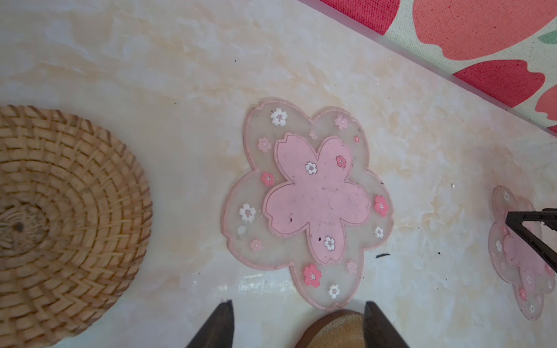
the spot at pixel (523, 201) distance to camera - 34.3 centimeters
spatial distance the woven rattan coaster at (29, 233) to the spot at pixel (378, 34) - 36.4 centimeters
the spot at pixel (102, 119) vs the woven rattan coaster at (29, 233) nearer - The woven rattan coaster at (29, 233)
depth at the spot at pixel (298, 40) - 23.1 centimeters
